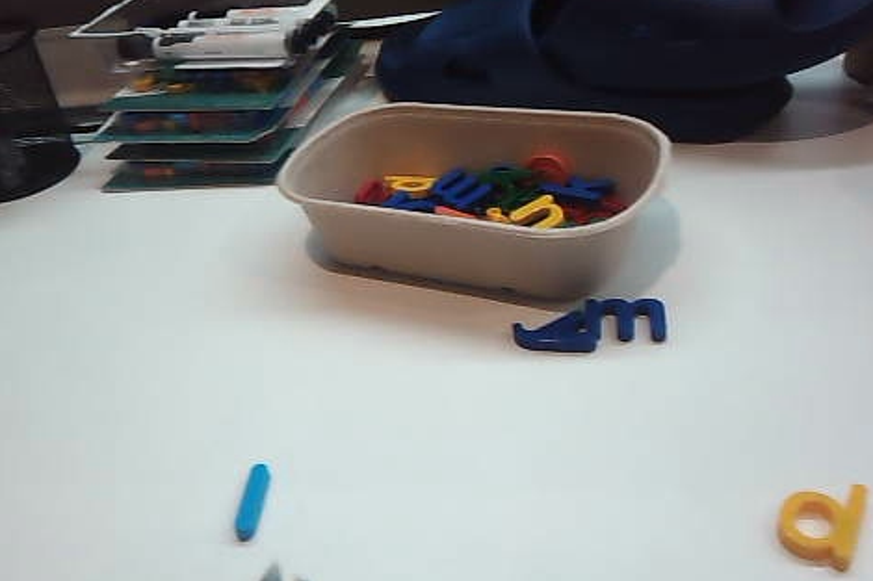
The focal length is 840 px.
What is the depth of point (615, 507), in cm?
29.3
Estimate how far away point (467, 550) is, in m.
0.289
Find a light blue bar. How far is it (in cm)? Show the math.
Location: (251, 502)
Edges: (239, 541), (266, 462)
Size in pixels = √((266 - 239)² + (541 - 462)²) = 83 px
Physical size ≈ 3.3 cm
Depth = focal length · physical size / size in pixels = 840 · 3.3 / 83 = 33.4 cm
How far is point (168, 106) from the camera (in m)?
0.559
